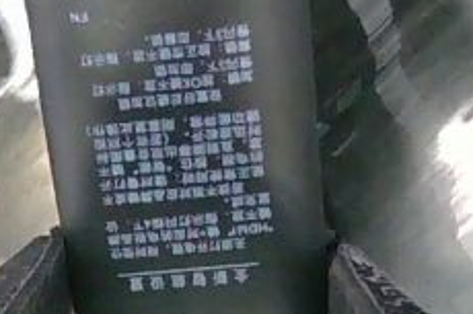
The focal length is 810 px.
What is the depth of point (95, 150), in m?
0.13
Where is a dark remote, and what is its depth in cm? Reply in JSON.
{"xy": [173, 25], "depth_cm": 12.5}
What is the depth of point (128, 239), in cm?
13.3
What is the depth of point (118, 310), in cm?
13.6
